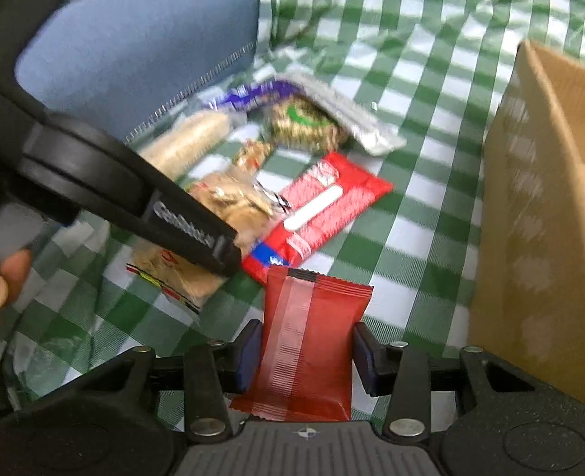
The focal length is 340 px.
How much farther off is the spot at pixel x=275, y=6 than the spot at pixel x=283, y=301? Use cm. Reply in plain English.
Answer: 24.1 centimetres farther.
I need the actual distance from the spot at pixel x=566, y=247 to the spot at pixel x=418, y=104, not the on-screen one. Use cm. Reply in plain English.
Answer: 29.4 centimetres
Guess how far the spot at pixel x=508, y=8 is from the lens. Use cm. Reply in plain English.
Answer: I'd estimate 32.3 centimetres.
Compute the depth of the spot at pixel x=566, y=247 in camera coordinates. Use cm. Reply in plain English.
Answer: 9.6 centimetres or so.
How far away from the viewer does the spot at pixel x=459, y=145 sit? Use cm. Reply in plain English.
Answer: The spot at pixel x=459, y=145 sits about 31.1 centimetres away.
